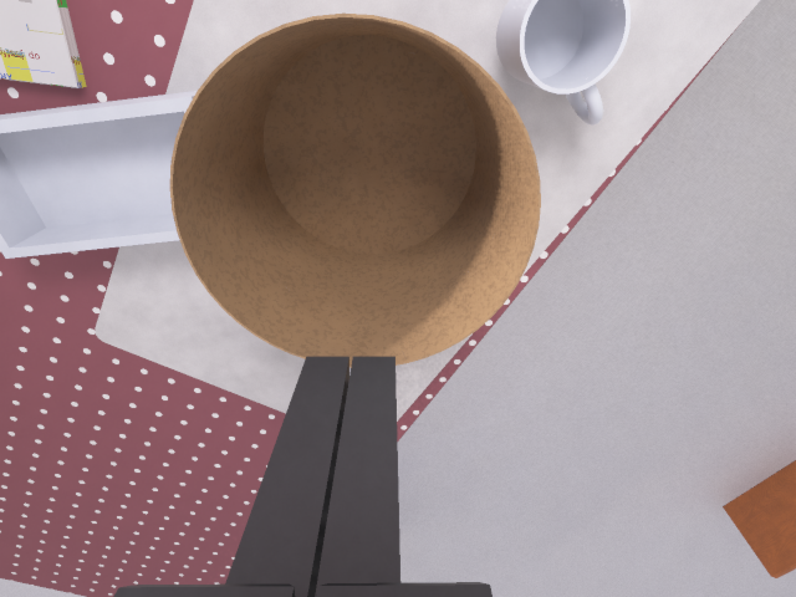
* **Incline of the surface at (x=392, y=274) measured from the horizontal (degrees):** 87
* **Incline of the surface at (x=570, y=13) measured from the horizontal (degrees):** 0
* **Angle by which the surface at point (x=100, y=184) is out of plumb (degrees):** 90
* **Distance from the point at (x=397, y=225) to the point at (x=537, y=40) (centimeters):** 19.2
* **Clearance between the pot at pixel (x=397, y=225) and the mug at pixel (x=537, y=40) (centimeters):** 3.2
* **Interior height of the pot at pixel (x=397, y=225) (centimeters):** 16.5
